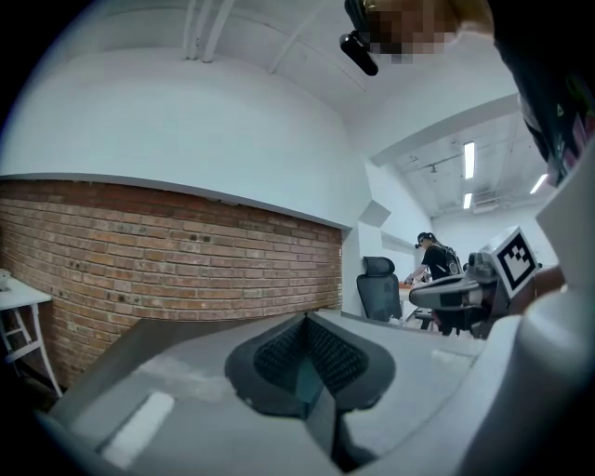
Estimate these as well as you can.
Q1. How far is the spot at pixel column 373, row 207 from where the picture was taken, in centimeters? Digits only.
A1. 108.8

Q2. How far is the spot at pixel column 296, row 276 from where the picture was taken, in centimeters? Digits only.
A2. 93.2

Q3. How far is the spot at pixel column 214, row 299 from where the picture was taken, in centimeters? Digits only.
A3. 63.5

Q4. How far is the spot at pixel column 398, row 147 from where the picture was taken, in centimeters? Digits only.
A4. 98.4

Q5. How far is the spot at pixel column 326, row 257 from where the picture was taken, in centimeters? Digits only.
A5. 111.3

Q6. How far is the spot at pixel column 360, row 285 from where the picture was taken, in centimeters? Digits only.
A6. 89.6

